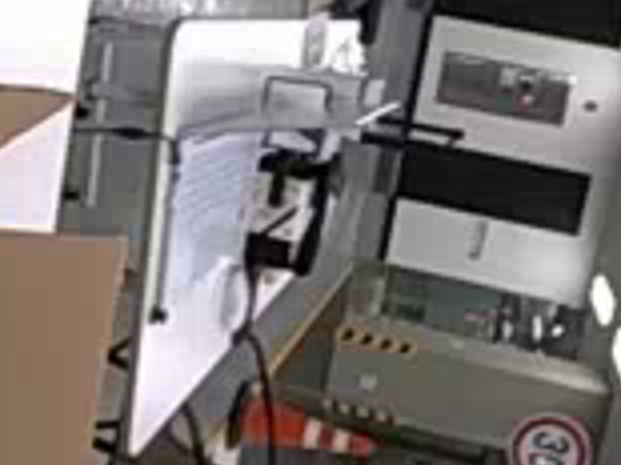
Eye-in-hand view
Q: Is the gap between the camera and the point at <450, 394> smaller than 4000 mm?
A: no
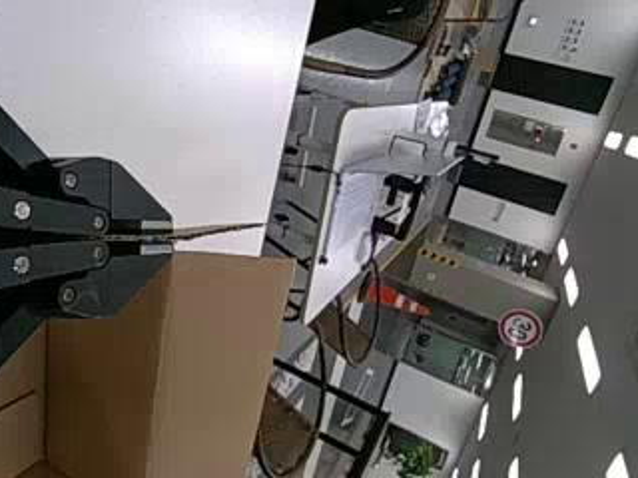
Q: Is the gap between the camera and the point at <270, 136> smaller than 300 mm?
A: no
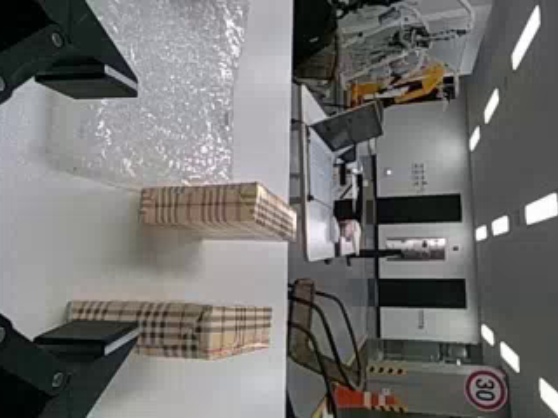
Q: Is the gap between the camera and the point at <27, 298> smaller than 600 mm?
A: yes
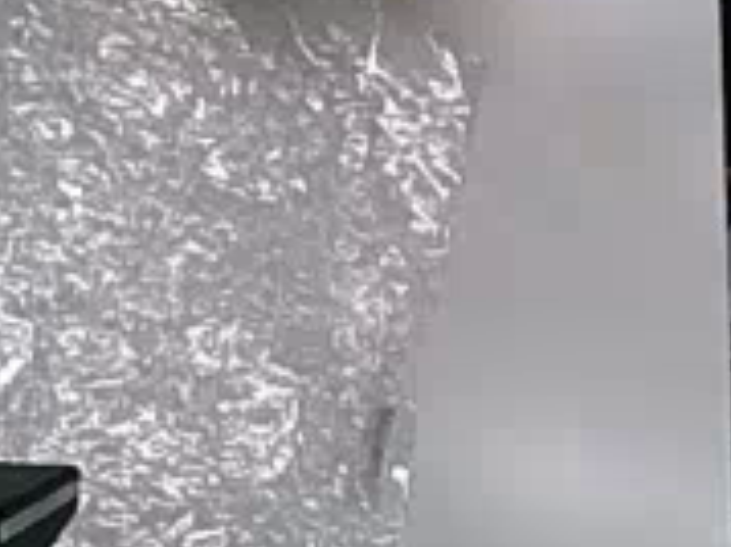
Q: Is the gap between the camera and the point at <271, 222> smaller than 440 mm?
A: yes
